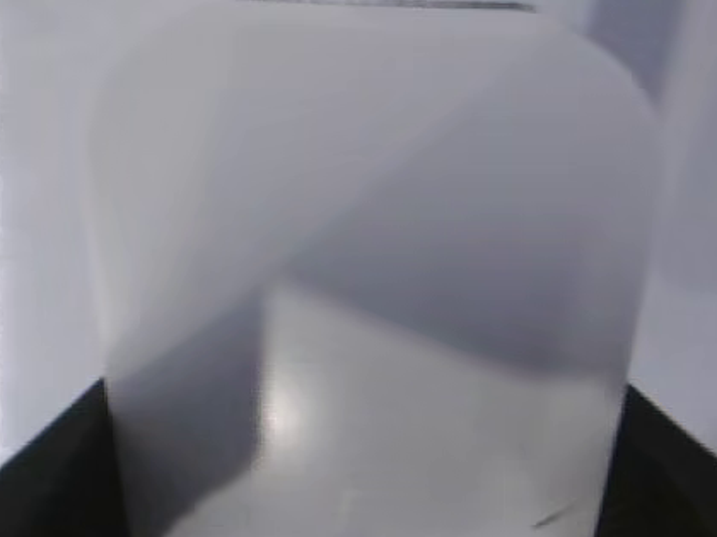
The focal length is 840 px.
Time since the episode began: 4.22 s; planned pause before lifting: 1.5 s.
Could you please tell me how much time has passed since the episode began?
4.22 s
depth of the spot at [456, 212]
0.090m
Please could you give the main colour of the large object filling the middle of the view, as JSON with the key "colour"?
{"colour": "light grey"}
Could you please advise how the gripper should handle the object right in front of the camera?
Close the jaws slowly and use a light grip at first, since its material and firmness are unclear from this blurry view.
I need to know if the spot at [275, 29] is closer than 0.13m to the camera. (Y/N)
Y
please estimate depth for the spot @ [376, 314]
0.095m
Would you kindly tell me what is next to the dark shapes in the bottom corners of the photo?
The large, blurry object with rounded upper corners is between the two dark shapes.
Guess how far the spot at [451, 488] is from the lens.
0.103m
